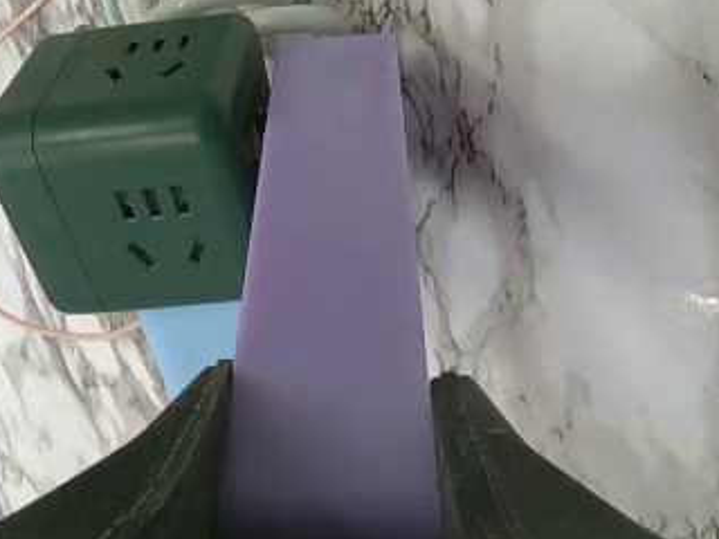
To line the gripper up with the purple block seen at column 329, row 391, it needs to move 0.1 inches left.
The camera depth at the purple block seen at column 329, row 391 is 5.3 inches.
To bring the tool in line with the green cube seen at column 126, row 187, nudge it left.
